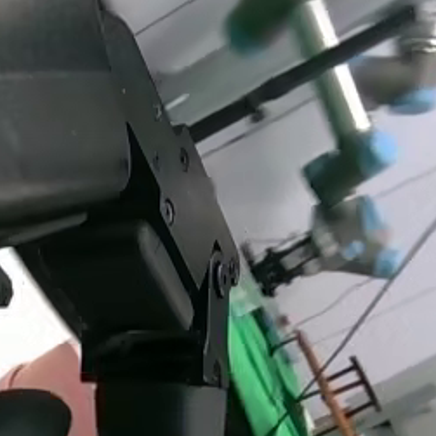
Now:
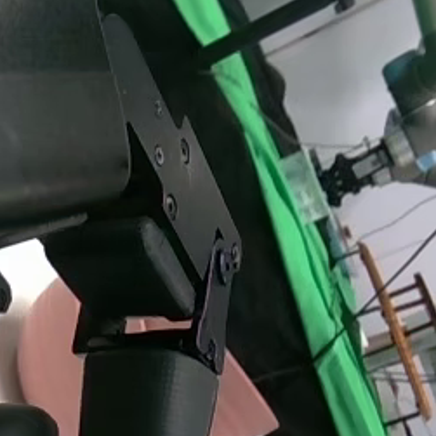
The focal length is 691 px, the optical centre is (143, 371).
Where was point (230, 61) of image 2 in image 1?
hidden
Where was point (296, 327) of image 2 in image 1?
[239, 415]
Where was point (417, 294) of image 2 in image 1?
[354, 376]
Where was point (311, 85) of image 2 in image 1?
[238, 186]
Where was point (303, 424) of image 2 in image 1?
out of view
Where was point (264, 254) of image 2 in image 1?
hidden
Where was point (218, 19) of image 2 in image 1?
hidden
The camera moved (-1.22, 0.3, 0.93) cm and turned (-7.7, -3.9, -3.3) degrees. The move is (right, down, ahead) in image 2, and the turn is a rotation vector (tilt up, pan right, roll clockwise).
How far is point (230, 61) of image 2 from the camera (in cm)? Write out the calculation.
Same point in image 1: hidden, so can't triangulate
Depth by eye ≈ 113.1 cm
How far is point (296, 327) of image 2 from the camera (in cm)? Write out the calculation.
Same point in image 1: (239, 415)
Lens distortion: small
Corrected for the turn = (239, 415) rotated by (7.7, 3.9, 3.3) degrees = (287, 329)
Parallax in x = 287 - 296 = -9 px, too small to triangulate
Depth by eye ≈ 110.1 cm
